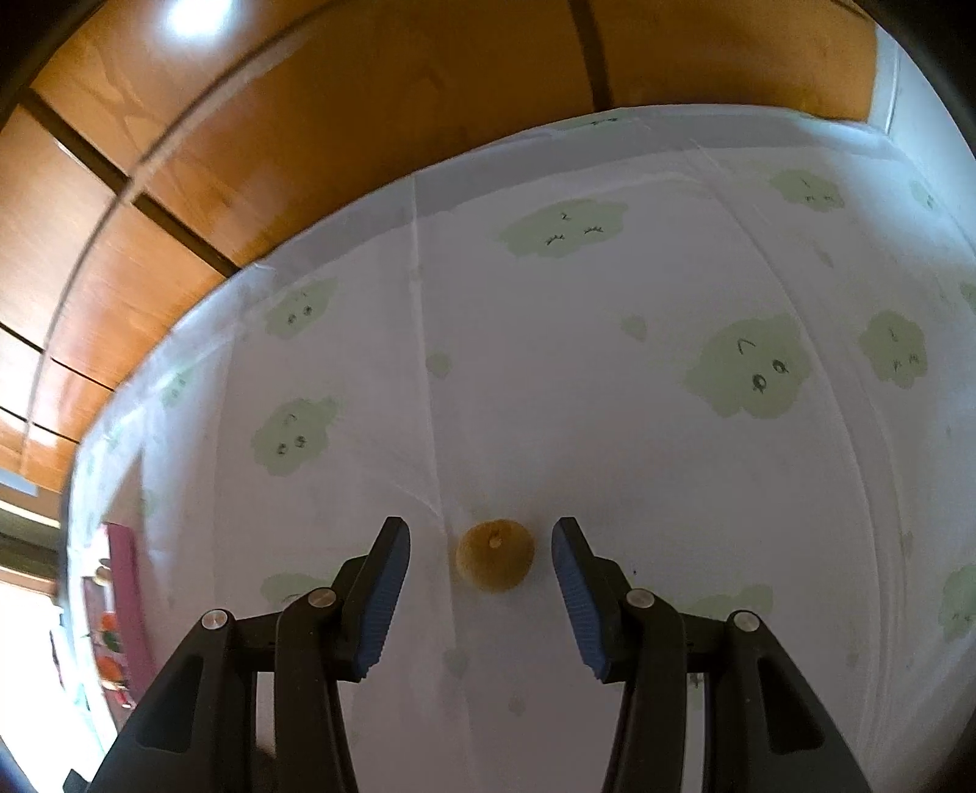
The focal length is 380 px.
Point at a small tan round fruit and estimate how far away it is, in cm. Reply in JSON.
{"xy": [496, 552], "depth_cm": 12.1}
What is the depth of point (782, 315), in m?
0.126
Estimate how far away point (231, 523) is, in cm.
18.8
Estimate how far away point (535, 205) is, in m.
0.189
